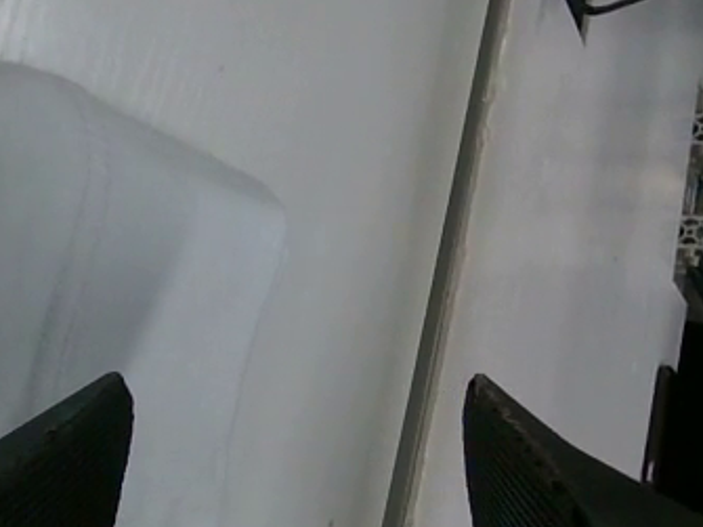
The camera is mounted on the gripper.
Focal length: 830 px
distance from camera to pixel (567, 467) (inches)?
Pixel (567, 467) sits about 3.9 inches away.
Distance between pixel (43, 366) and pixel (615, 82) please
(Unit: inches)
The distance is about 20.8 inches.
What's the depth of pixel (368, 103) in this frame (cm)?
34.8 centimetres or so.
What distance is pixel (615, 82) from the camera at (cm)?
Roughly 63.1 centimetres.
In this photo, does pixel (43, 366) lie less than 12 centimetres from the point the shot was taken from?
nope
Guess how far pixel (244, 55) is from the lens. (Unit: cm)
It's roughly 27.9 centimetres from the lens.
